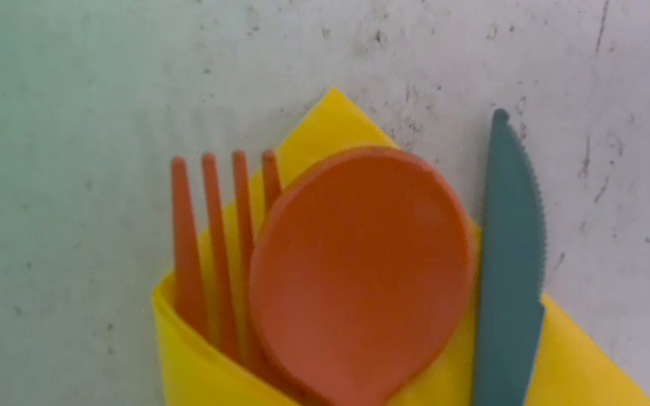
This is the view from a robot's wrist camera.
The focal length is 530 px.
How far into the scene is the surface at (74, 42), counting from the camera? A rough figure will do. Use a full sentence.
In this image, the depth of the surface at (74, 42) is roughly 0.11 m.
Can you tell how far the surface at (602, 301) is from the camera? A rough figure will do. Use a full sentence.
The photo places the surface at (602, 301) at a depth of 0.11 m.
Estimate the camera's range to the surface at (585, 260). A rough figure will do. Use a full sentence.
Looking through the camera, the surface at (585, 260) is about 0.11 m away.
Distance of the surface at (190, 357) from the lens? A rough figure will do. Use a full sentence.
The camera sees the surface at (190, 357) at a depth of 0.09 m.
